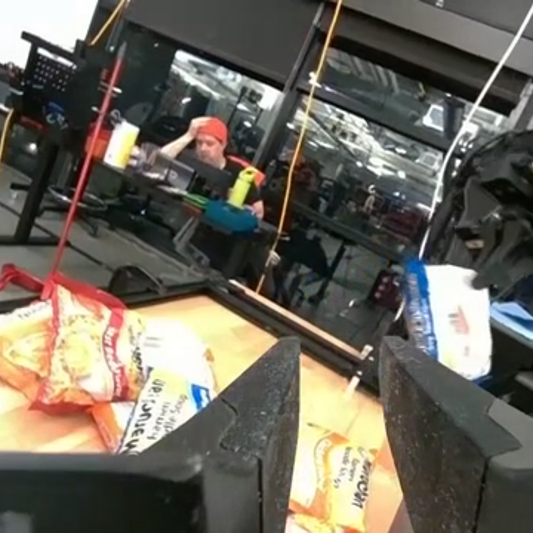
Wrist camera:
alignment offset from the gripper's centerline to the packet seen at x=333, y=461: right by 1.2 inches / down by 11.2 inches
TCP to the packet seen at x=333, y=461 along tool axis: 11.3 inches
